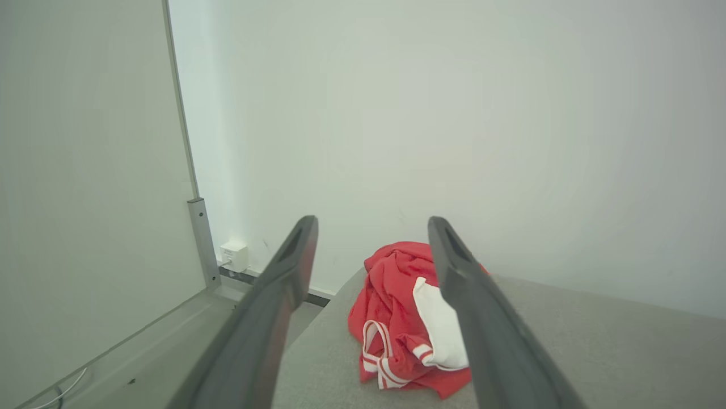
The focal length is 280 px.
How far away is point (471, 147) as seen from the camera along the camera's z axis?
23.51 inches

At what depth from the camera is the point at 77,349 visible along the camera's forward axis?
56.5cm

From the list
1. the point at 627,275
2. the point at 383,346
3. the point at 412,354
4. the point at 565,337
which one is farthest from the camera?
the point at 627,275

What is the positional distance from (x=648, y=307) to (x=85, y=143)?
1.042 m

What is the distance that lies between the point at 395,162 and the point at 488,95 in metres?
0.240

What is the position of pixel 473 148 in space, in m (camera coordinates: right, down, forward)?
(0.238, -0.148, 0.595)

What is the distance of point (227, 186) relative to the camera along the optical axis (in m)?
0.923

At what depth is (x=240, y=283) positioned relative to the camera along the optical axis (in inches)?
37.63

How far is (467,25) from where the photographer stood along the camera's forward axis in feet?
1.759

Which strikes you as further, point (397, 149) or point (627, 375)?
point (397, 149)

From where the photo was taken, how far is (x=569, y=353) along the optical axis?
0.998 ft

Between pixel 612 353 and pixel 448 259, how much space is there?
0.365m

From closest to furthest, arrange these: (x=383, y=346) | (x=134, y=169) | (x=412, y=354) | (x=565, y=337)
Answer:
(x=412, y=354)
(x=383, y=346)
(x=565, y=337)
(x=134, y=169)

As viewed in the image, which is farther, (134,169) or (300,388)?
(134,169)

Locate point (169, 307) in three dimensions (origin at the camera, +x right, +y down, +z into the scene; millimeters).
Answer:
(-553, 258, 766)

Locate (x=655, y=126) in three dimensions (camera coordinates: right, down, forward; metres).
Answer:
(0.520, -0.160, 0.466)

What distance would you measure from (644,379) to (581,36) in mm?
544

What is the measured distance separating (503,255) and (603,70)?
0.402 metres

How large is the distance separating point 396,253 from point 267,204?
0.588 metres

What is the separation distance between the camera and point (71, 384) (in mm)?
593

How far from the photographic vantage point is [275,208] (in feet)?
2.843

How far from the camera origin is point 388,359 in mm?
249

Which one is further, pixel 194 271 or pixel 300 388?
pixel 194 271
